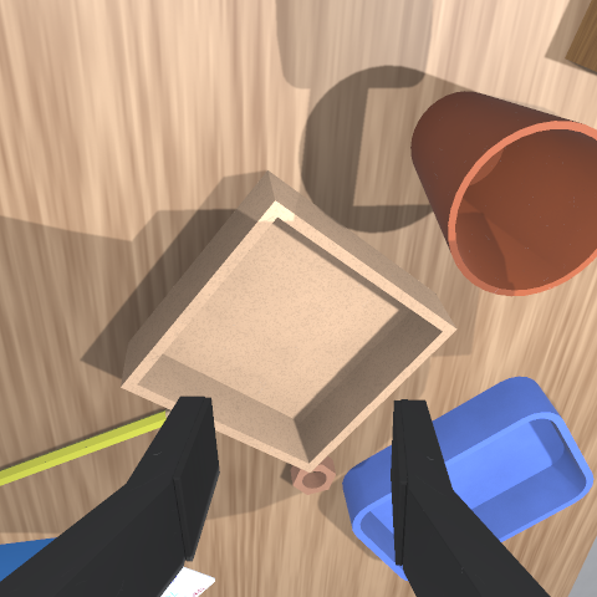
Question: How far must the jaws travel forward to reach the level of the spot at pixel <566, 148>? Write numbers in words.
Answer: seven inches

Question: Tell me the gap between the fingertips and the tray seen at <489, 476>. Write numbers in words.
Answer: fifteen inches

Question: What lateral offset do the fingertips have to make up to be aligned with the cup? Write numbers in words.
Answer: three inches to the right

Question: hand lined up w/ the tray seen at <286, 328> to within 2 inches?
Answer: no

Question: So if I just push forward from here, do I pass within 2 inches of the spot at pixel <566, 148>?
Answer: no

